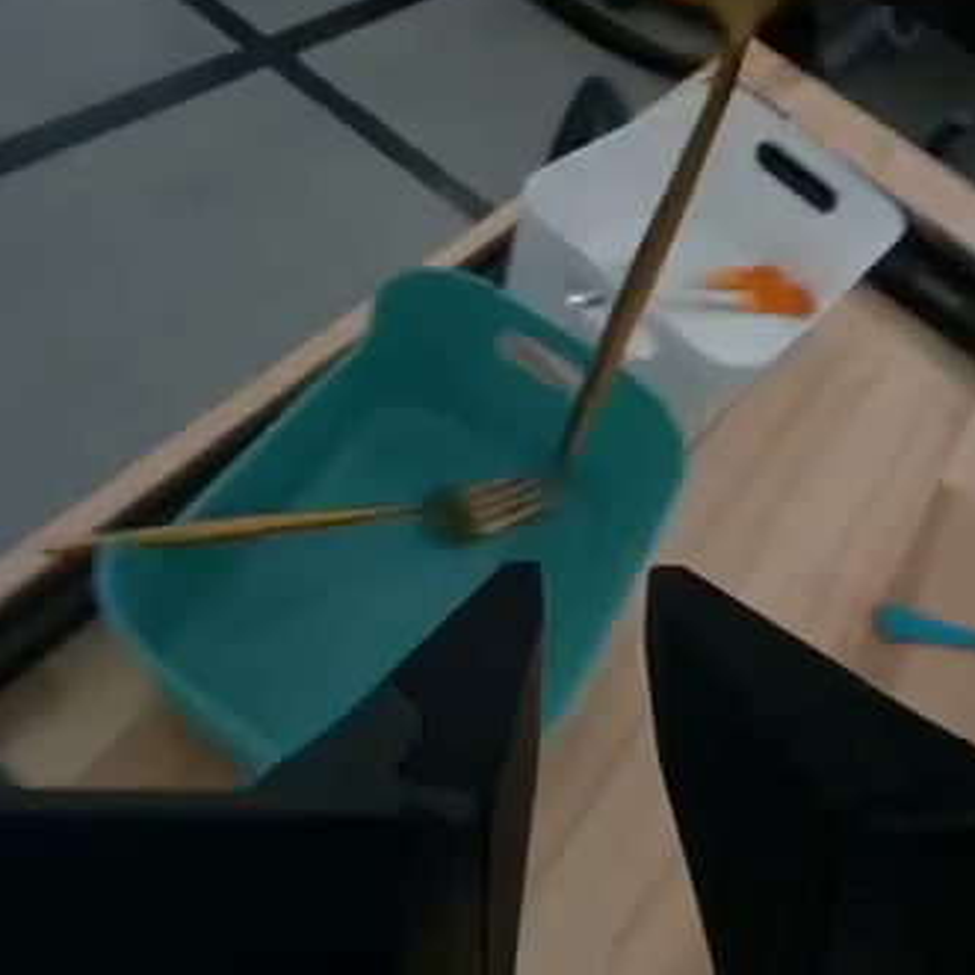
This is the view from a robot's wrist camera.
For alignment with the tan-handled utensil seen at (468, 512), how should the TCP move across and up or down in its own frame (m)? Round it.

left: 0.03 meters and down: 0.11 meters

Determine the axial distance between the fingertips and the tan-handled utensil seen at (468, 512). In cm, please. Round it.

28 centimeters

